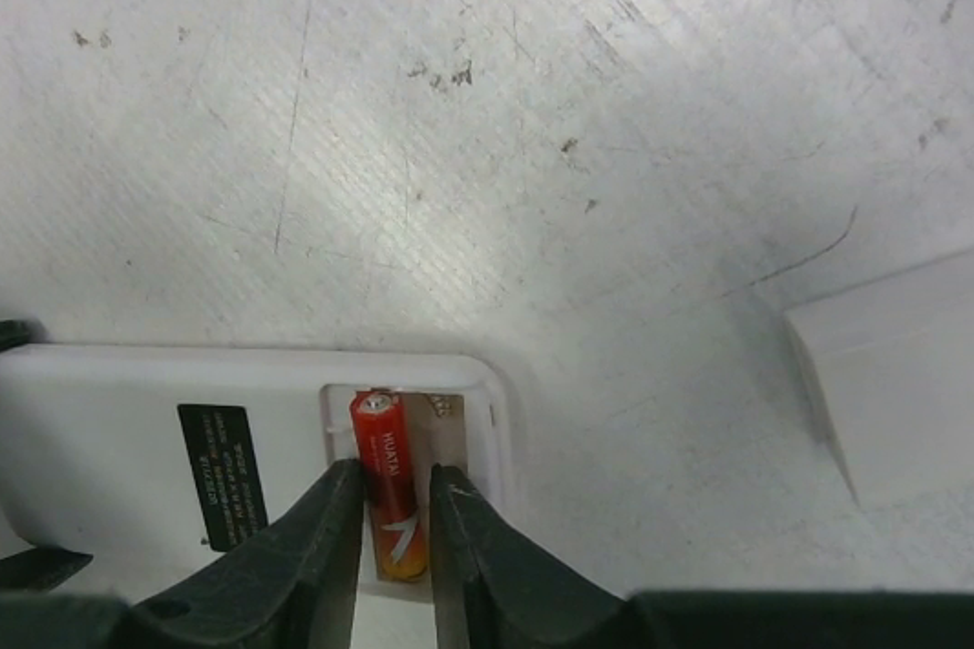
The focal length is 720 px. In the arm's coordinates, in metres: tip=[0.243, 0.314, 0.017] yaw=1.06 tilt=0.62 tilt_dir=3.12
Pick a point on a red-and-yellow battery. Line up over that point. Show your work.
Red-and-yellow battery: pixel (377, 410)
Where the gripper would land: (389, 479)
Error right in the picture: about 0.000 m
Error up in the picture: about 0.017 m
Picture right, in the arm's axes = (cos(yaw), sin(yaw)) = (cos(1.06), sin(1.06)) = (0.489, 0.872)
Picture up, in the arm's axes = (-sin(yaw), cos(yaw)) = (-0.872, 0.489)
Move = error right * picture right + error up * picture up = 0.000 * (0.489, 0.872) + 0.017 * (-0.872, 0.489) = (-0.015, 0.008) m
Target = tip + move = (0.243, 0.314) + (-0.015, 0.008) = (0.228, 0.322) m
Distance to move = sqrt((-0.015)^2 + 0.008^2) = 0.017 m
Already lined up (within 0.02 m)? 0.017 < 0.02, so yes
